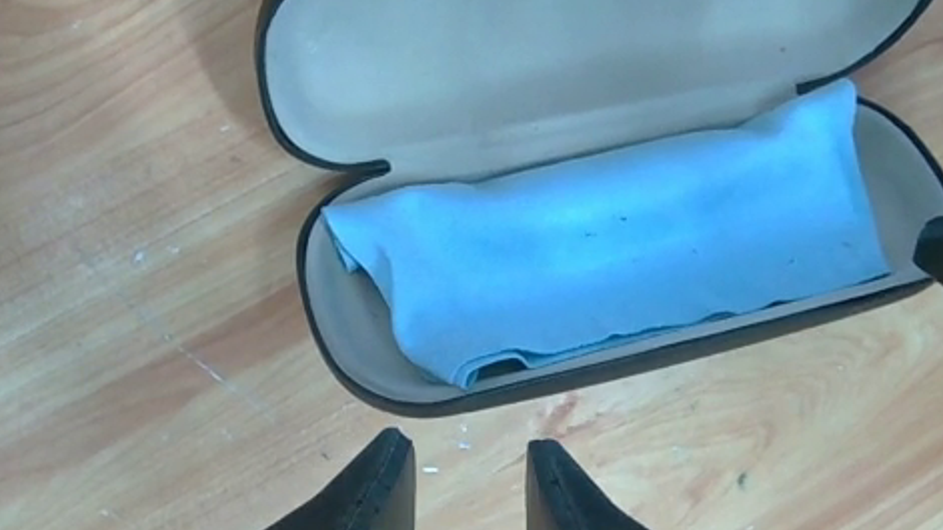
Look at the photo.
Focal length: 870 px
[INFO] gripper opening for the light blue cloth at pixel (549, 263): 1.8 in
[INFO] the case at pixel (519, 29) depth estimate: 7.3 in
[INFO] distance from camera to the light blue cloth at pixel (549, 263): 7.9 in
